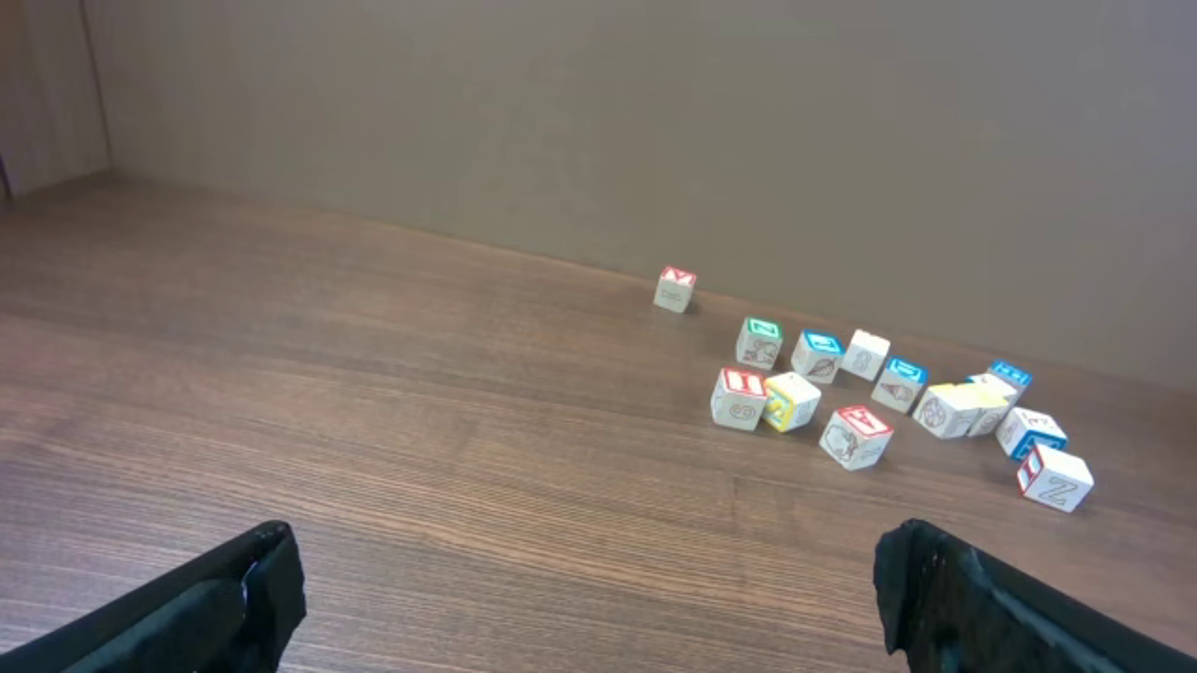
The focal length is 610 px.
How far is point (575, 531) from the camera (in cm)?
32.3
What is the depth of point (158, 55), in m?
0.57
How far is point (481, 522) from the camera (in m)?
0.32
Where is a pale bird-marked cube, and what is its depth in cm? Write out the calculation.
Position in the image: (1053, 473)
Edges: (1047, 503), (1063, 453)
Span in the image = sqrt((1063 - 1047)^2 + (503 - 453)^2) = 52 px
Actual span ≈ 3.7 cm
Depth = focal length * actual span / span in the image = 610 * 3.7 / 52 = 43.4 cm
